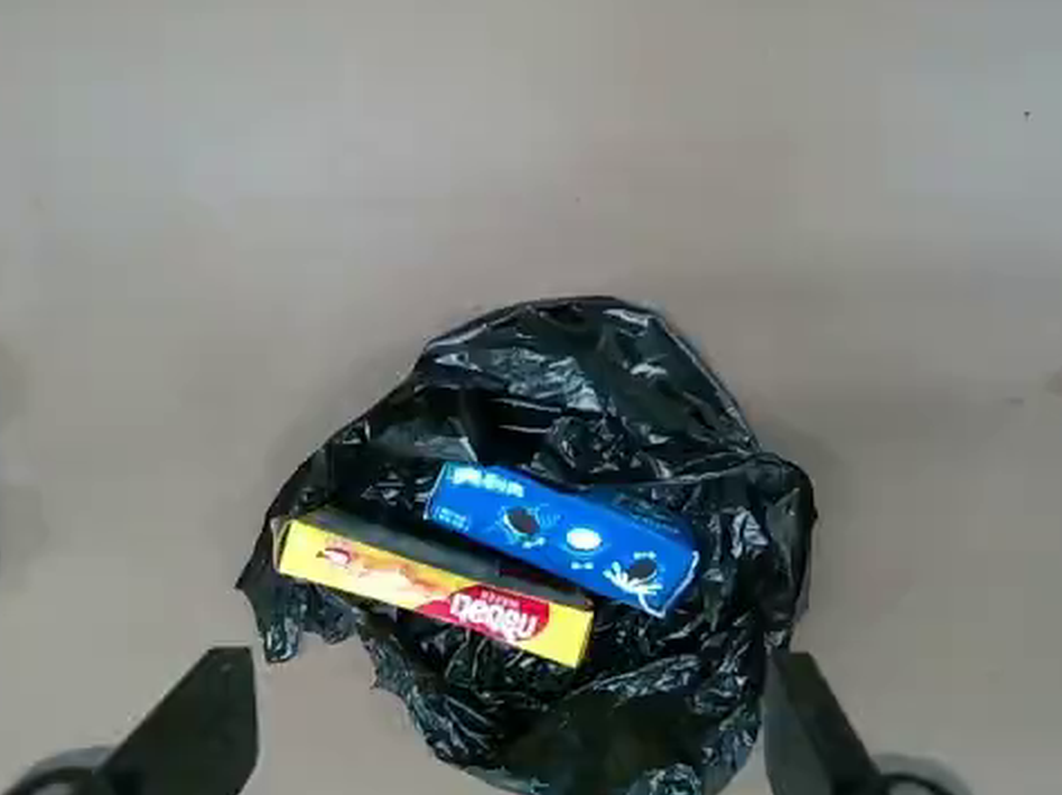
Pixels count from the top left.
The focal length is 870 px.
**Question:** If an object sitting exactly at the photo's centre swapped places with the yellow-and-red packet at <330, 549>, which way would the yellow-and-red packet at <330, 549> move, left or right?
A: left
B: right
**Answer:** B

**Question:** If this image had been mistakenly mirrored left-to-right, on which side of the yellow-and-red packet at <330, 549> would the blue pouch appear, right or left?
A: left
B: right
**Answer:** A

